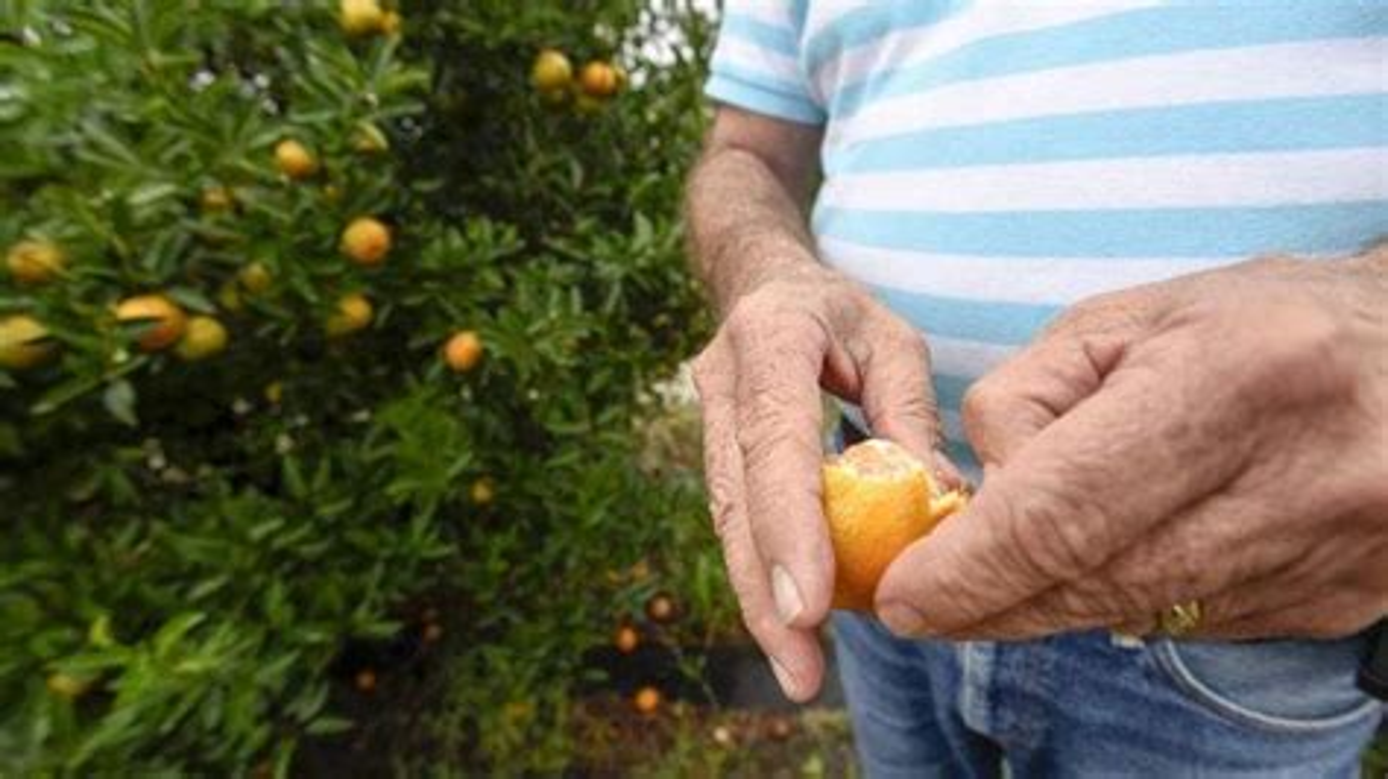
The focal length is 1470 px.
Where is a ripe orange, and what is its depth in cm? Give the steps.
Location: (877, 513)
Endpoints: (841, 607), (900, 446)
Span in pixels = sqrt((900 - 841)**2 + (607 - 446)**2) = 171 px
Real span ~ 5.8 cm
Depth = focal length * real span / span in pixels = 1470 * 5.8 / 171 = 49.9 cm
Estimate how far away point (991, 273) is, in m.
0.618
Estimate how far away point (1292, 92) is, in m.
0.538
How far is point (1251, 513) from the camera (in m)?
0.421
